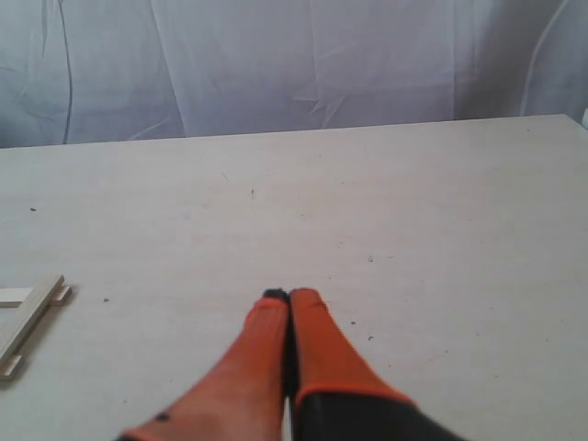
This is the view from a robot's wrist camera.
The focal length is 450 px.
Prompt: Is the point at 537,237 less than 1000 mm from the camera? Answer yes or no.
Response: yes

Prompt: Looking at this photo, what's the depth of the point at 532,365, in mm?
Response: 312 mm

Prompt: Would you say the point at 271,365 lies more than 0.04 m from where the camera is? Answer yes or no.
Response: yes

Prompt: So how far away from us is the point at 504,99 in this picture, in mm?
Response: 752 mm

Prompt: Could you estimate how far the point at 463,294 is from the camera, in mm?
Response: 373 mm

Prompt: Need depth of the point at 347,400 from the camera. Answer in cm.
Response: 6.9 cm

